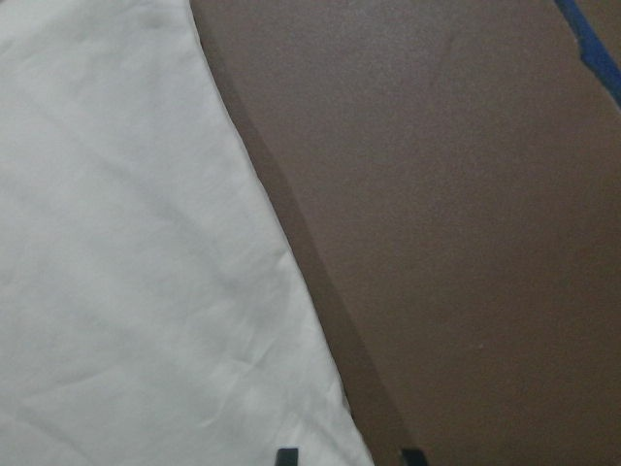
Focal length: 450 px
* **the spot at (465, 42) z distance from camera:** 18.8 cm
* **the spot at (24, 273) z distance from camera:** 22.4 cm
* **the spot at (331, 16) z distance from camera:** 20.6 cm
* **the spot at (429, 403) z distance from camera:** 16.9 cm
* **the spot at (452, 284) z distance from camera:** 17.4 cm
